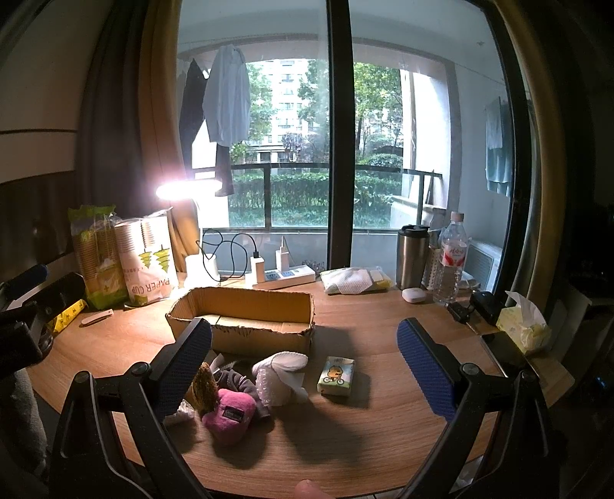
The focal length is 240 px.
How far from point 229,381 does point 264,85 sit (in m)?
0.820

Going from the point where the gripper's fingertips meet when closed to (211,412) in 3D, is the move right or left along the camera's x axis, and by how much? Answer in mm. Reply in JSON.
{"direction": "left", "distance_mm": 116}

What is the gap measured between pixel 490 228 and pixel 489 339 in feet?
6.075

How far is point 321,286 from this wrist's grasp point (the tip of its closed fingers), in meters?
0.512

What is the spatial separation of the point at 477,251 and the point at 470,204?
1.504 feet

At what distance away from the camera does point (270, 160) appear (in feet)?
2.387

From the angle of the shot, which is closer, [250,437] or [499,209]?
[250,437]

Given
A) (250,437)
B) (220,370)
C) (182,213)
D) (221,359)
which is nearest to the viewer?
(250,437)

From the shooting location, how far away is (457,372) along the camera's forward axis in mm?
65

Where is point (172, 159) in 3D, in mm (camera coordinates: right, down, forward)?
(-359, -248, 540)

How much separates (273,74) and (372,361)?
856 millimetres

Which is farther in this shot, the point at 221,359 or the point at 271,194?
the point at 271,194

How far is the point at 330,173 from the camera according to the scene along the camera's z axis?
2.402 ft

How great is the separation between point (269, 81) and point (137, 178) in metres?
0.518

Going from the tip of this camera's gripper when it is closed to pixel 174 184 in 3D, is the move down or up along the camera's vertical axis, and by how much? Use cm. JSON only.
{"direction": "up", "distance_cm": 18.0}

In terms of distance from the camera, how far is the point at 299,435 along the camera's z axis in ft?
0.752

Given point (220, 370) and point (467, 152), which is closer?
point (220, 370)

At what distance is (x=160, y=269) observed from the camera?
1.666ft

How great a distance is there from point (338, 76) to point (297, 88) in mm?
145

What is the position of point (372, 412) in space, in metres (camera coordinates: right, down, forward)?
(0.094, 0.221, 0.259)

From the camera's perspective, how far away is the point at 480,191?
168.8 cm

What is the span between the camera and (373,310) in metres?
0.514

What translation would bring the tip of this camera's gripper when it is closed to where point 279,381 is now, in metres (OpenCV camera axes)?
(-0.030, 0.121, 0.124)

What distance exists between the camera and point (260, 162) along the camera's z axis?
0.729m

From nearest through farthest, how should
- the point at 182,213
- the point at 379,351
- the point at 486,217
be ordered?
the point at 379,351 → the point at 182,213 → the point at 486,217

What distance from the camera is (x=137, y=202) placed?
0.549 meters

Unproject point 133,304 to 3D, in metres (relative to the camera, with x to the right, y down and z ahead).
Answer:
(-0.432, 0.137, 0.475)
